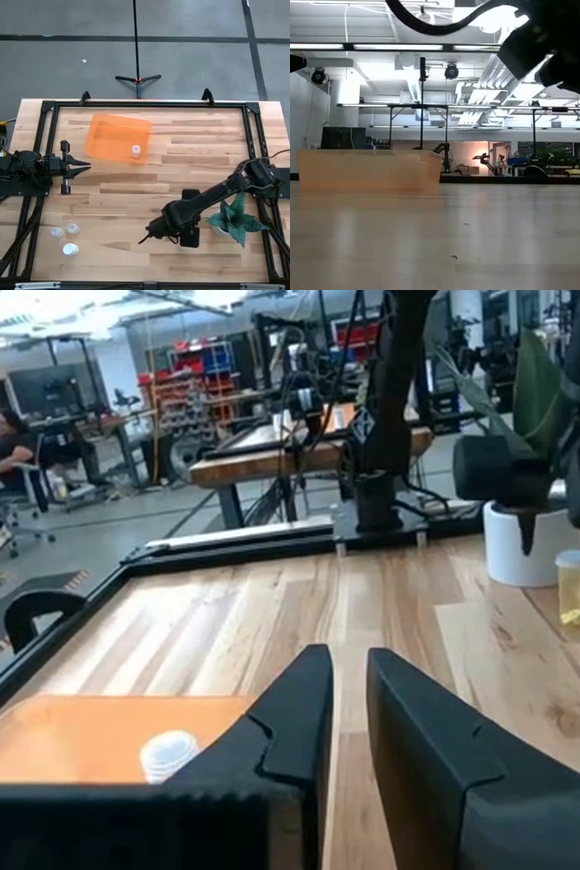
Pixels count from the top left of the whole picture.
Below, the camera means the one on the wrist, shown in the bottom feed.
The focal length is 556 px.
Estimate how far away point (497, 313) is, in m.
3.961
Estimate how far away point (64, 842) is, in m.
0.035
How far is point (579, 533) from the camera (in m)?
0.563
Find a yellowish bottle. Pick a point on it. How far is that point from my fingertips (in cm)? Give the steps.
Where the fingertips would meet: at (354, 677), depth ≈ 11.0 cm
Yellowish bottle: at (576, 588), depth ≈ 46.2 cm
Ahead = object depth − fingertip depth = 46.2 − 11.0 = 35.2 cm
Right of the fingertips ≈ 21.8 cm
Down from the fingertips ≈ -1.2 cm
Distance = √(ahead² + right² + down²) = √(35.2² + 21.8² + (-1.2)²) = 41.4 cm
